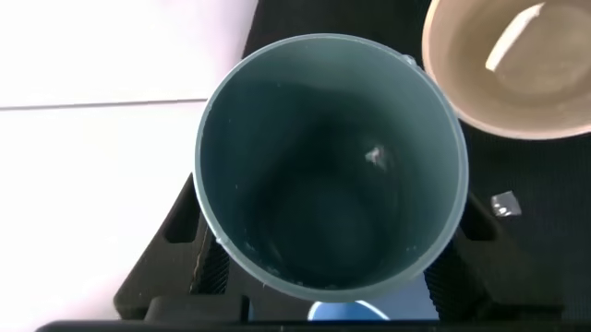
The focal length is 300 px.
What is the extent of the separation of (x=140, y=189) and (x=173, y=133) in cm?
9.1

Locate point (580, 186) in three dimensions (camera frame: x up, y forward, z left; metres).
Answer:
(-0.013, 0.173, -0.170)

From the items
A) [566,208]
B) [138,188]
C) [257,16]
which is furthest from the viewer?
[138,188]

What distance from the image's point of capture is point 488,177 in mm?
202

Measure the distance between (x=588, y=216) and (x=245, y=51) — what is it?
1.031 ft

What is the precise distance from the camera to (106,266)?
0.451 m

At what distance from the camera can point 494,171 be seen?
0.655 feet

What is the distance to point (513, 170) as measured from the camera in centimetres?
19.3

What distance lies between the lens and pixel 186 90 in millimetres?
363

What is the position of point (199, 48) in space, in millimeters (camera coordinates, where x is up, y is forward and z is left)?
(132, 335, 101)

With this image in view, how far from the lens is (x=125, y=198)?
39.0 centimetres

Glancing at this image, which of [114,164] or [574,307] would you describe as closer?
[574,307]

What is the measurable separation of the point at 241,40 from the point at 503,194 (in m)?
0.295

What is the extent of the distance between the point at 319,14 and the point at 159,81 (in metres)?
0.201

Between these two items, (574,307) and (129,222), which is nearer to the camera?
(574,307)

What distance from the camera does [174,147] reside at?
0.381m

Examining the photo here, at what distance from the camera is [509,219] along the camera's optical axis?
0.653ft
